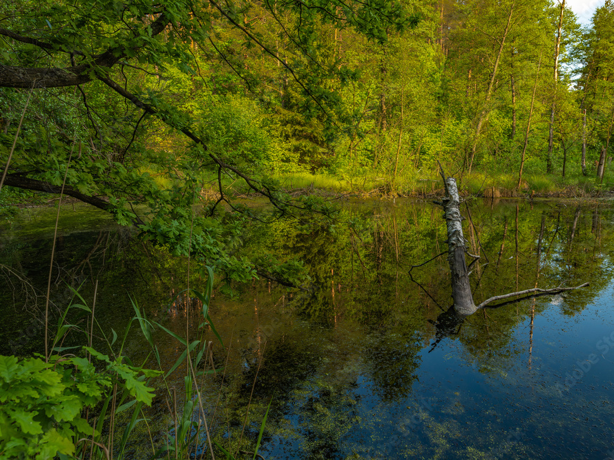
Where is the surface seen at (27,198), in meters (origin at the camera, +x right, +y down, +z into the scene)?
(-4.36, -0.50, 5.49)

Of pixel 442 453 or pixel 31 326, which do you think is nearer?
pixel 442 453

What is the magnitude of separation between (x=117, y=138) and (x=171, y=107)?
1132 mm

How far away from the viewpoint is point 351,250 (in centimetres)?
768

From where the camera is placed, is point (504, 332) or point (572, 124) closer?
point (504, 332)

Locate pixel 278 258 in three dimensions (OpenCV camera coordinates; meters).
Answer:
(-0.53, 0.53, 6.59)

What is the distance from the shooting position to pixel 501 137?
2234cm

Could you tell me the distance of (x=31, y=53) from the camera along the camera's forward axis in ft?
10.5

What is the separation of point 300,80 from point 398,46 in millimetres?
14199

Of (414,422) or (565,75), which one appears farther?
(565,75)

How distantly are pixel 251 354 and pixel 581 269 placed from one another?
5.83m

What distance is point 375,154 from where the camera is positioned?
1749 centimetres

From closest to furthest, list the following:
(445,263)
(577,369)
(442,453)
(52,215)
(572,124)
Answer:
(442,453)
(577,369)
(445,263)
(52,215)
(572,124)

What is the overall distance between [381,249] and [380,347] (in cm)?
422

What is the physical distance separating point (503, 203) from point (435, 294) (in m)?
13.6

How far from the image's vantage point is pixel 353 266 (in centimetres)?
640

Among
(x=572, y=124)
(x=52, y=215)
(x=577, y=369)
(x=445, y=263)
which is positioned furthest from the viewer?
(x=572, y=124)

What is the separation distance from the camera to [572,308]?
4.44m

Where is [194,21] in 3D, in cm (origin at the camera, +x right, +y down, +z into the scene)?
(-99, -183, 307)

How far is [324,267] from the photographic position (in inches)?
249

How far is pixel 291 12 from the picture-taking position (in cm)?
336

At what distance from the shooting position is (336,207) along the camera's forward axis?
3.81m

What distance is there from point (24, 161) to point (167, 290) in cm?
307
